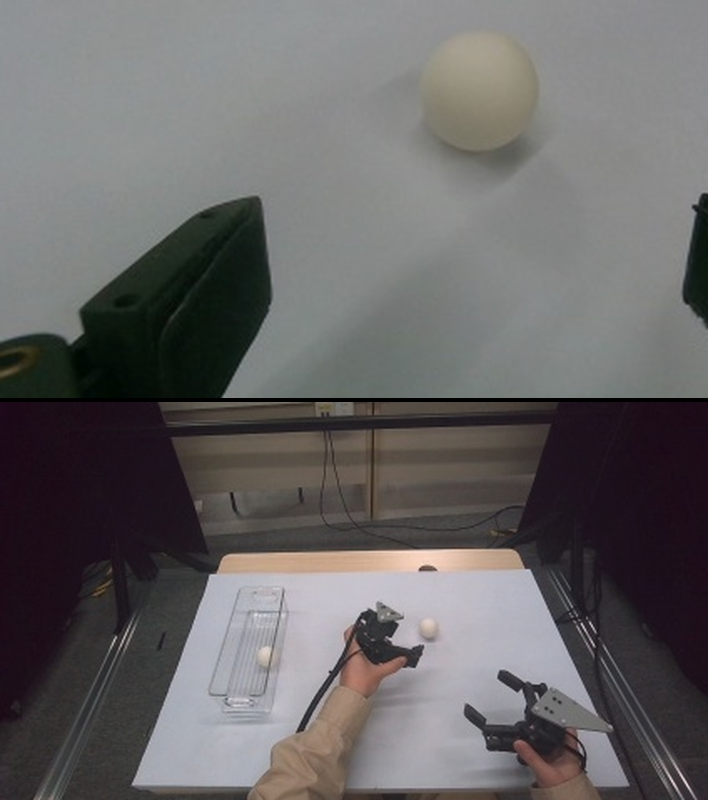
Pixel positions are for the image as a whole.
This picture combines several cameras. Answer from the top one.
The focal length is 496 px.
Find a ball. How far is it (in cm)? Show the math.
Pixel: (481, 89)
Opposite edges: (419, 92), (538, 92)
Apparent span = 538 - 419 = 119 px
Physical span ≈ 3.8 cm
Distance from the camera = focal length * physical span / apparent span = 496 * 3.8 / 119 = 15.8 cm
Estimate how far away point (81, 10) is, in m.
0.200
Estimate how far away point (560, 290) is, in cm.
15.2
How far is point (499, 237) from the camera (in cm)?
16.1
